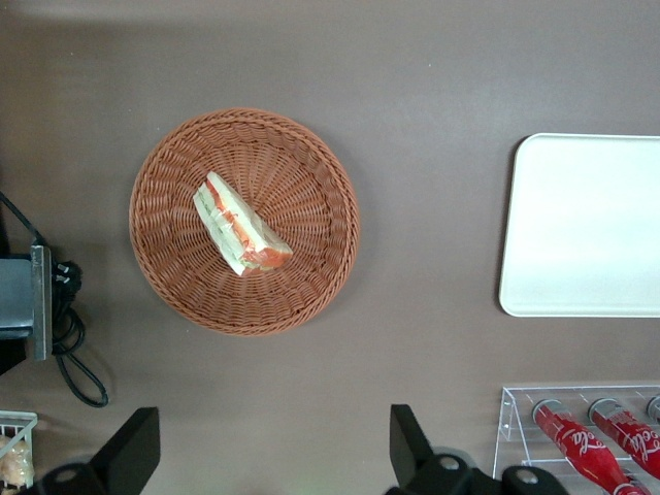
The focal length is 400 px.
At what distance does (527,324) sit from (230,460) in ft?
1.671

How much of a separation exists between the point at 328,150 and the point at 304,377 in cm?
34.0

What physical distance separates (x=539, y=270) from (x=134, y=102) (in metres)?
0.617

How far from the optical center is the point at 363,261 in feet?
1.906

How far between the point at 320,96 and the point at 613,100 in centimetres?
40.5

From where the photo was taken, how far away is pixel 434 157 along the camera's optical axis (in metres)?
0.557

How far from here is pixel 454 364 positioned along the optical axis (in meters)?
0.614

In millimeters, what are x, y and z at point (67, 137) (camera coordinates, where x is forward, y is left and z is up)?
(535, 357, 155)

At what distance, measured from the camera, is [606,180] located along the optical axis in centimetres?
56.8

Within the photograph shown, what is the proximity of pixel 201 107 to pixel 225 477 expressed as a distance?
0.564 meters

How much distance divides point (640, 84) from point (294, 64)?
0.474m

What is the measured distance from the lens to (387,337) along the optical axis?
603 millimetres

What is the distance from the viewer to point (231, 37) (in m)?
0.520

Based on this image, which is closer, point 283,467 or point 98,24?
point 98,24

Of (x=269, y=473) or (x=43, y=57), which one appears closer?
(x=43, y=57)

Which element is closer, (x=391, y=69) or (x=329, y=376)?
(x=391, y=69)

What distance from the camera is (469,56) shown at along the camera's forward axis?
1.751ft

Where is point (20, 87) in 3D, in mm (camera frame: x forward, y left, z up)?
(521, 409, 217)

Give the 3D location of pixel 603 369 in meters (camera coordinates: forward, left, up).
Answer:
(0.625, -0.426, -0.184)

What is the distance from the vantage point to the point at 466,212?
0.573 meters

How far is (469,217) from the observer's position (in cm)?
57.4
